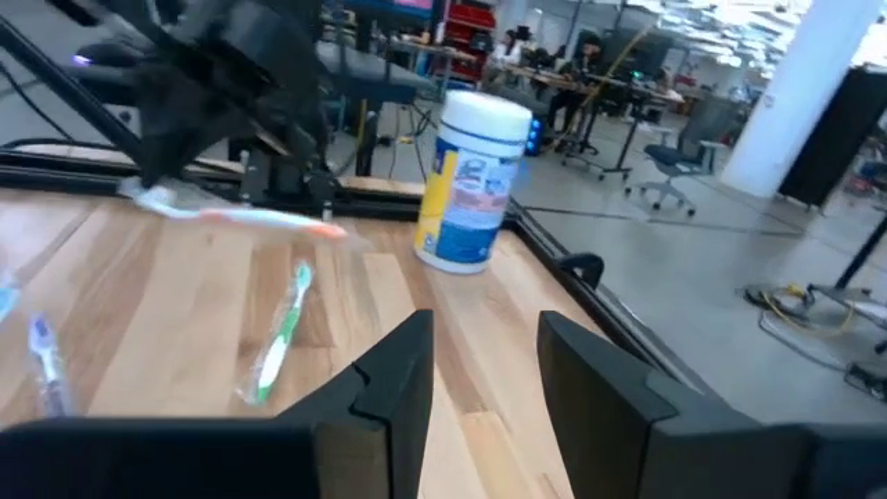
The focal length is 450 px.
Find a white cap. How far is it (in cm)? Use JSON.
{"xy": [481, 115], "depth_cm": 50.5}
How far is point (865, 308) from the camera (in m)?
2.885
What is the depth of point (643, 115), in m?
4.806
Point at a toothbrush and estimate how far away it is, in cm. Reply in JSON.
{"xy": [272, 361], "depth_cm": 37.8}
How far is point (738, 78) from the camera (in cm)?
510.3
